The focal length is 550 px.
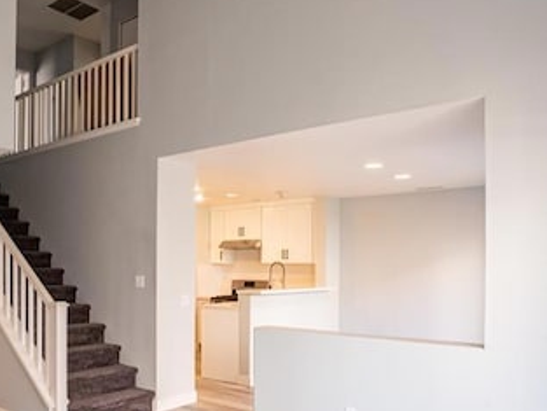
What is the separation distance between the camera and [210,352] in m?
6.73

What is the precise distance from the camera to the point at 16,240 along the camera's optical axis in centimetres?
626

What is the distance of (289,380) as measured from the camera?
4.26 m

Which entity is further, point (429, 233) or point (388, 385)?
point (429, 233)

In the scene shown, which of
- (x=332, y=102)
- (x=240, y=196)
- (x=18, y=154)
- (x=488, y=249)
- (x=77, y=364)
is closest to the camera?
(x=488, y=249)

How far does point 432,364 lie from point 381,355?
34 centimetres

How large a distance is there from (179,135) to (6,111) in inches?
62.2

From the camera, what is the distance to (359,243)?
8.33 meters

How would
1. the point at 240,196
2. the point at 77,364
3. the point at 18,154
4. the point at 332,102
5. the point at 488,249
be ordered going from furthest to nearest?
1. the point at 240,196
2. the point at 18,154
3. the point at 77,364
4. the point at 332,102
5. the point at 488,249

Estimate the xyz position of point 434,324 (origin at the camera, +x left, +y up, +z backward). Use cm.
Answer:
(-217, -165, -775)

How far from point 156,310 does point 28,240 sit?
7.28 feet

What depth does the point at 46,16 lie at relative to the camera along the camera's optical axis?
25.9 feet

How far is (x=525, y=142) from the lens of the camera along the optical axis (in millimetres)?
3445

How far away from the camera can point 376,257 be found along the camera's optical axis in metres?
8.16

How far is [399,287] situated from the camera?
7997mm

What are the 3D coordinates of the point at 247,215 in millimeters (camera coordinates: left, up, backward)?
(442, -179, -8777)

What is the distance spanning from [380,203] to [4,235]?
5.27m

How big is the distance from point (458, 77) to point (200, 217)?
647 cm

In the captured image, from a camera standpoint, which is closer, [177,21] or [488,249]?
[488,249]

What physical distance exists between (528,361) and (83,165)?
4.64m

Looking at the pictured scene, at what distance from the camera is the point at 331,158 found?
17.7ft

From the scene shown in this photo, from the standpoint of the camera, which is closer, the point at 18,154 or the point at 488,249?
the point at 488,249

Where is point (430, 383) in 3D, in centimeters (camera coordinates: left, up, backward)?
(-101, -117, -364)
